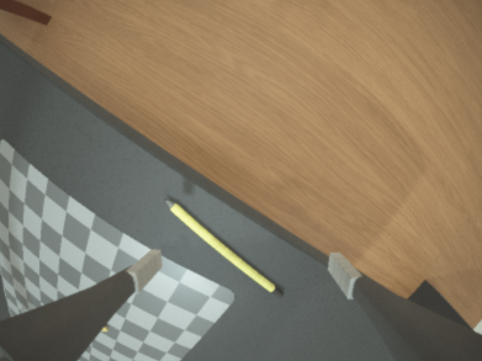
Robot, how far are your fingertips from the pen (centimetres)?
5.6 centimetres
